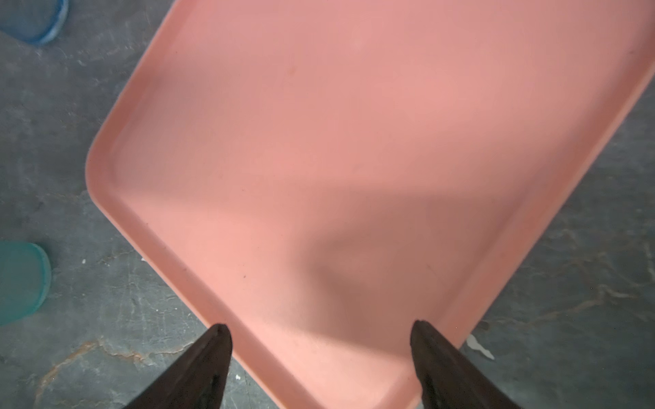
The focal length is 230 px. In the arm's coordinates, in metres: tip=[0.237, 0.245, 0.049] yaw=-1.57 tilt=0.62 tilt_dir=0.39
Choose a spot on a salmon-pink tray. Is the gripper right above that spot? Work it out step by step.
Salmon-pink tray: at (339, 156)
Going straight down, the gripper lands at: (336, 300)
Gap right in the image ≈ 0.003 m
Gap up in the image ≈ 0.082 m
Image right, in the arm's axes = (cos(yaw), sin(yaw)) = (cos(-1.57), sin(-1.57)) = (0.001, -1.000)
Image up, in the arm's axes = (-sin(yaw), cos(yaw)) = (1.000, 0.001)
Move = gap right × image right + gap up × image up = 0.003 × (0.001, -1.000) + 0.082 × (1.000, 0.001) = (0.082, -0.003) m
Target = tip + move = (0.237, 0.245) + (0.082, -0.003) = (0.319, 0.242) m
Distance to move = √(0.082² + (-0.003)²) = 0.082 m
Lined up (within 0.02 m)? 0.082 ≥ 0.02, so no
